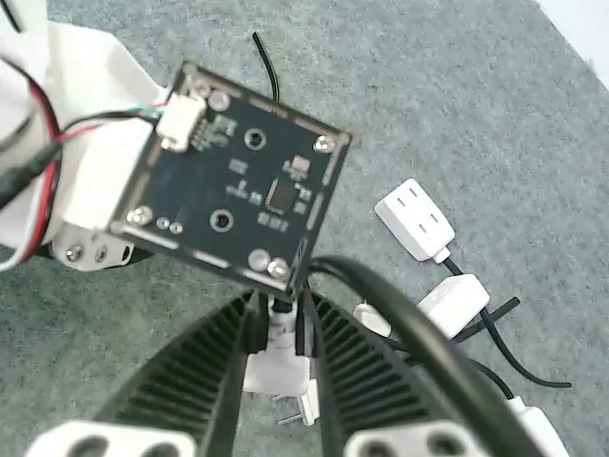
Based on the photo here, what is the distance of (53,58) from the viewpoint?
104 mm

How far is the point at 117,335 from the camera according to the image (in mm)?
227

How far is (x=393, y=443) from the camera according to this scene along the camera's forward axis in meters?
0.072

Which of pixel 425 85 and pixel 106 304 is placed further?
pixel 425 85

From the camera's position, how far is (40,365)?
0.214 m

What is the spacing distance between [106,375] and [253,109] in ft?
0.615

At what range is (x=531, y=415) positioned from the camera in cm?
25.0

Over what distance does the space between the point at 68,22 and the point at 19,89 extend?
22.8cm

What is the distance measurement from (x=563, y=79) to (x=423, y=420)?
413mm

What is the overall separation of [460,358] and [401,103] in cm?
29.4

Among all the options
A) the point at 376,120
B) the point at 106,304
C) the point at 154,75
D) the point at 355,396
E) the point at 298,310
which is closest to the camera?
the point at 355,396

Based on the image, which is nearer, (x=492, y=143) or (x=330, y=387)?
(x=330, y=387)

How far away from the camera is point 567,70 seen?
15.66 inches

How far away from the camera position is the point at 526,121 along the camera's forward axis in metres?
0.360

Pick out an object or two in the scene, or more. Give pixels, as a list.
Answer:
- white two-prong plug (277, 367)

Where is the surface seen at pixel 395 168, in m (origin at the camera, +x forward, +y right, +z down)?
(0.308, 0.059, -0.044)

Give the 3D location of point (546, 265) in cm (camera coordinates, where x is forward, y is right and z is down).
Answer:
(31.8, 17.2, 2.7)

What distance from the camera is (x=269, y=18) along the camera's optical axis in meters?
0.318
